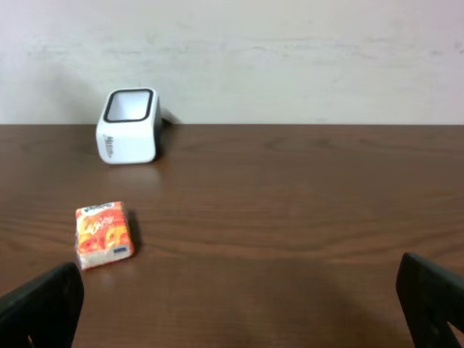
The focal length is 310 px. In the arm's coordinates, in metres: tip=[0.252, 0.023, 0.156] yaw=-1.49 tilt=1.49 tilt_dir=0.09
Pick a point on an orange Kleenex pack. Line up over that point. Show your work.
Orange Kleenex pack: pixel (103, 233)
Spot straight below the gripper: below the picture
Offset right in the picture ≈ -0.137 m
Offset up in the picture ≈ 0.179 m
Picture right, in the arm's axes = (cos(yaw), sin(yaw)) = (cos(-1.49), sin(-1.49)) = (0.081, -0.997)
Picture up, in the arm's axes = (-sin(yaw), cos(yaw)) = (0.997, 0.081)
Move = offset right × picture right + offset up × picture up = -0.137 × (0.081, -0.997) + 0.179 × (0.997, 0.081) = (0.167, 0.151) m
New position = tip + move = (0.252, 0.023) + (0.167, 0.151) = (0.419, 0.174) m
Length of the move = √(0.167² + 0.151²) = 0.225 m
Lined up before the move (within 0.02 m)? 0.225 ≥ 0.02, so no
